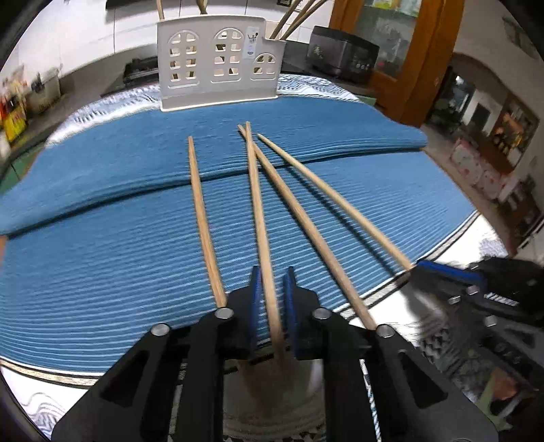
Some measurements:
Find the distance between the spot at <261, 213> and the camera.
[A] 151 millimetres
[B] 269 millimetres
A
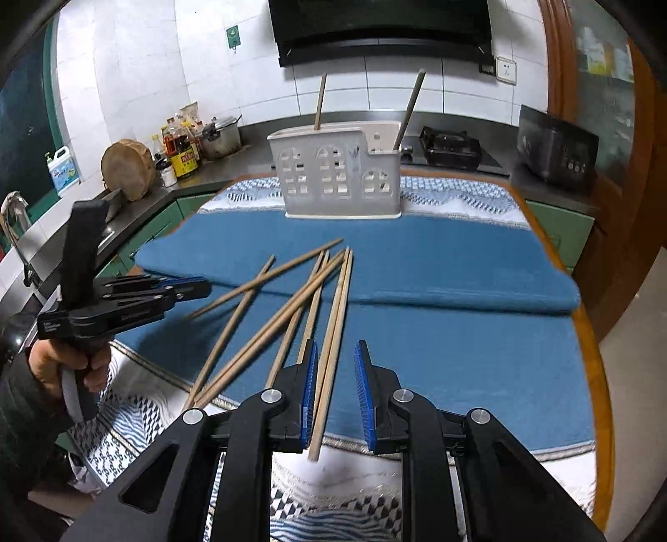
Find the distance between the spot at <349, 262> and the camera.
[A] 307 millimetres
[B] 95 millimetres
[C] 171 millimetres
A
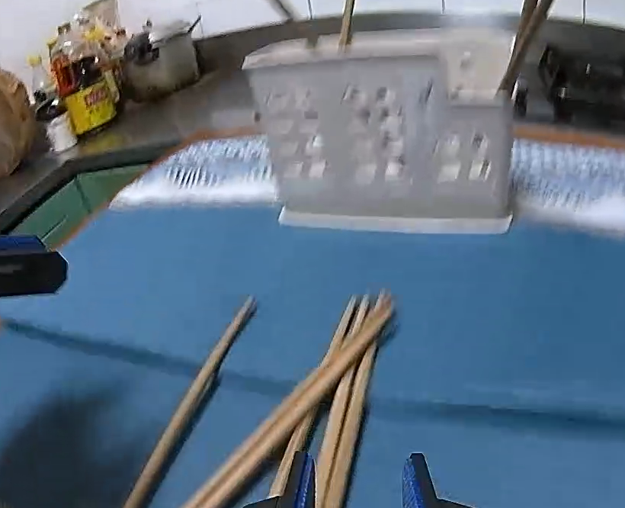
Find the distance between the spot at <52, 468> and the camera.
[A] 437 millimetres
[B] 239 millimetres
B
